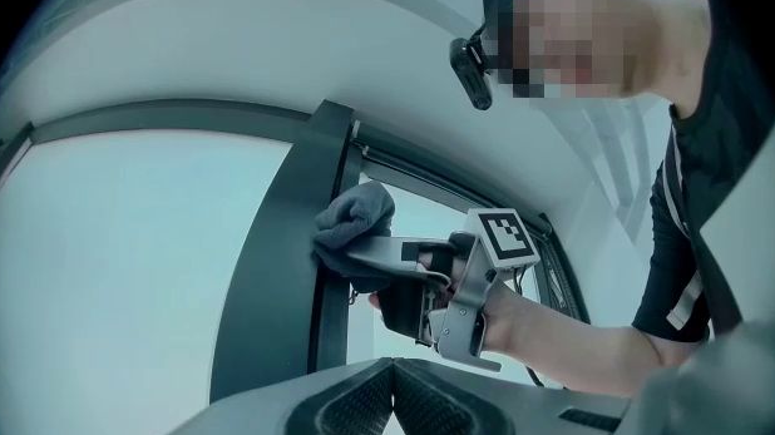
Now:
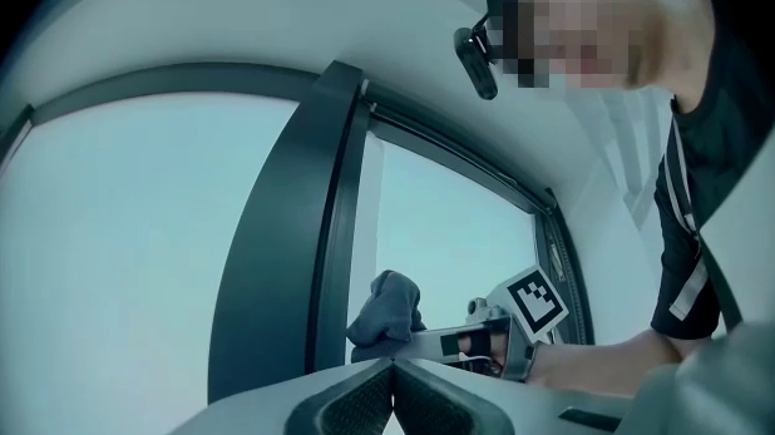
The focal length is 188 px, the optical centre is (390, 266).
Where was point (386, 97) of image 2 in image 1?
[378, 138]
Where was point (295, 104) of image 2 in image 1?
[289, 145]
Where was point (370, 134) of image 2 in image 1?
[363, 175]
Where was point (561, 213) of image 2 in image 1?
[557, 238]
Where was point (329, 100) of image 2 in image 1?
[318, 147]
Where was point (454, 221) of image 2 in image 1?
hidden
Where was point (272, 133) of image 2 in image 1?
[263, 176]
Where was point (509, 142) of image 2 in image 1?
[501, 173]
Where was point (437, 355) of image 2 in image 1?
hidden
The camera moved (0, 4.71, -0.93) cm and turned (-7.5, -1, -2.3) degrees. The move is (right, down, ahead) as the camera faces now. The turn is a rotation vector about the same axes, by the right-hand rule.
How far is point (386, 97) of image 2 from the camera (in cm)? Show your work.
In image 1: (378, 138)
Lens distortion: too large to triangulate
Depth ≈ 32.7 cm
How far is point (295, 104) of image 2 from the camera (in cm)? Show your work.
In image 1: (289, 145)
Lens distortion: too large to triangulate
Depth ≈ 36.0 cm
